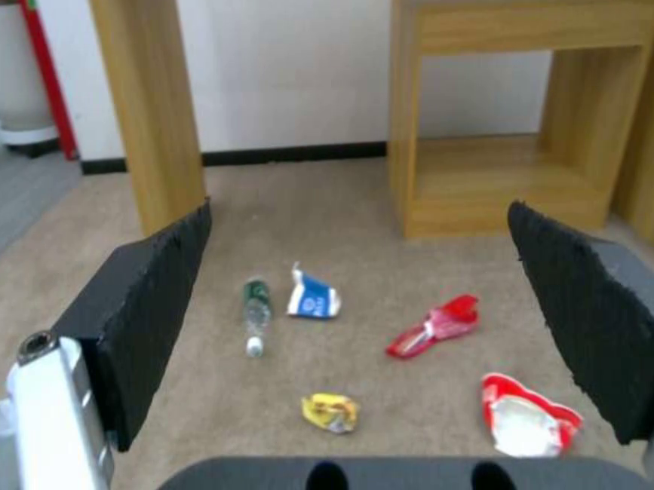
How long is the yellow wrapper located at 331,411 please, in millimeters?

Estimated 101 mm.

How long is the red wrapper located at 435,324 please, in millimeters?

Estimated 214 mm.

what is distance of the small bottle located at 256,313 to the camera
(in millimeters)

Roughly 814 mm from the viewpoint.

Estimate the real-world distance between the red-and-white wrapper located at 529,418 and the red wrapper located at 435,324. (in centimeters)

Around 22.4 cm.

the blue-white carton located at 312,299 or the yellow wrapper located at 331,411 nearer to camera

The yellow wrapper is closer.

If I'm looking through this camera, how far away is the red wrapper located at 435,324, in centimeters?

76.9 cm or so.

